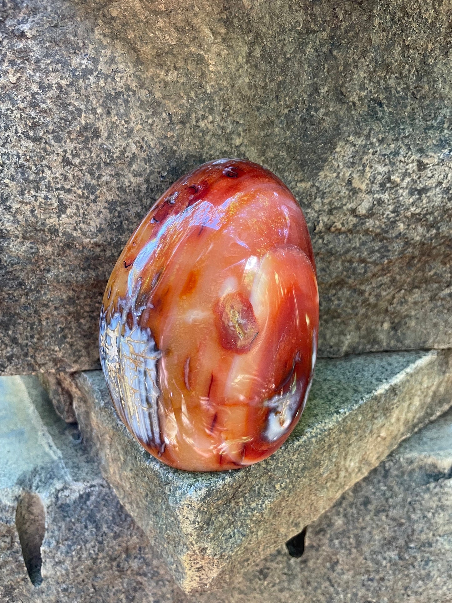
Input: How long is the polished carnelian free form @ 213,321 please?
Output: 12.7 centimeters.
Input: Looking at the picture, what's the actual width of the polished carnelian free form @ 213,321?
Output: 8.7 centimeters.
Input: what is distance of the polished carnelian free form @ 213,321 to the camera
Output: 26.5 centimeters.
